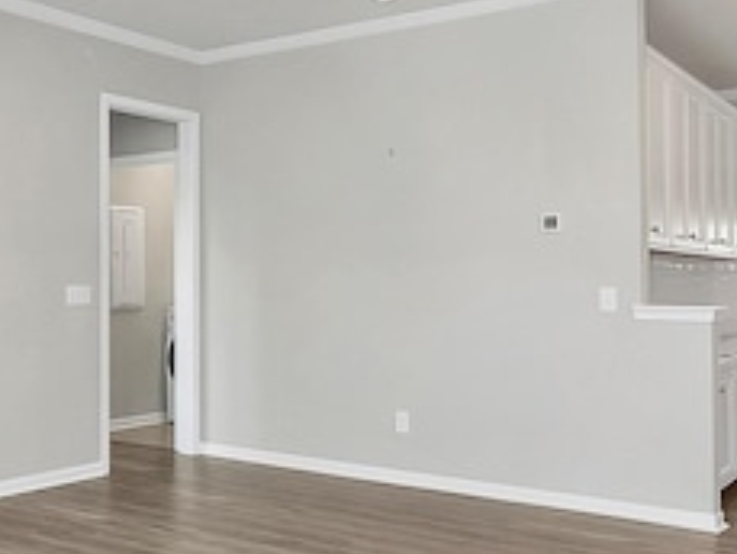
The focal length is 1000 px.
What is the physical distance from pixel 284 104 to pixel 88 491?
278 centimetres

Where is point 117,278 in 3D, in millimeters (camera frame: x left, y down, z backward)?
(2087, 13, -8055)

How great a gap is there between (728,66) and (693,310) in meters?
3.29

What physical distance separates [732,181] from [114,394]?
16.0 ft

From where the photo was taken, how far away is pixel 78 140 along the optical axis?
5776 millimetres

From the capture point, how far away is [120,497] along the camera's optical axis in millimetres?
5404

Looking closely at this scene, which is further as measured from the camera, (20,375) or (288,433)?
(288,433)

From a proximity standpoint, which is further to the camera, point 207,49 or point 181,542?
point 207,49

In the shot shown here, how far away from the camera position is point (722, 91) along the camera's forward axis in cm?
897

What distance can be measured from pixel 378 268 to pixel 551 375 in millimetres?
1190

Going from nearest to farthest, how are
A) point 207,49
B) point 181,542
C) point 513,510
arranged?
point 181,542 < point 513,510 < point 207,49

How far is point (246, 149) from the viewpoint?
22.0 feet

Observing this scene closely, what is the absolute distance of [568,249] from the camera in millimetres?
5783

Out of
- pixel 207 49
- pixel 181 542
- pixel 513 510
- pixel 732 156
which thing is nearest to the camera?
pixel 181 542

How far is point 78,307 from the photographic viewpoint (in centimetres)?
578

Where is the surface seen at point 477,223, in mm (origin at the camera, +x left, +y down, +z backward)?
(-567, -299, -6018)

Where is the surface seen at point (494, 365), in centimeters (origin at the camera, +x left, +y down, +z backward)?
(-65, 50, -595)

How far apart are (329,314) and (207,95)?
177 centimetres

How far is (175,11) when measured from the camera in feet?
18.8

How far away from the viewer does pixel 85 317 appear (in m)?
5.83

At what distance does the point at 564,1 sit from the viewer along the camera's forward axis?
18.8 ft

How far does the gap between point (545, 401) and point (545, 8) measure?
2.12 metres
